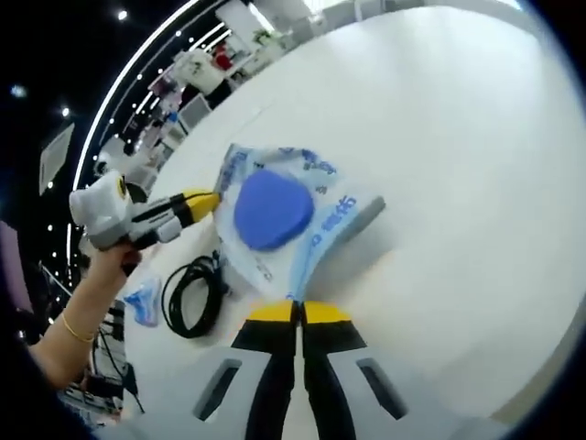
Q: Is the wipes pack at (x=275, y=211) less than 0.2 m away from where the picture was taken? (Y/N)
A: Y
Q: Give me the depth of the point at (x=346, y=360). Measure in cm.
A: 5.5
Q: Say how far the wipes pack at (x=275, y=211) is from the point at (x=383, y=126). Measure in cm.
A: 14.9
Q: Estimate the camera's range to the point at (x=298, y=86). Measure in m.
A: 0.363
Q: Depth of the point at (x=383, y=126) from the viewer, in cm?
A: 18.2
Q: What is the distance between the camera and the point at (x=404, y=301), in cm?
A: 10.4
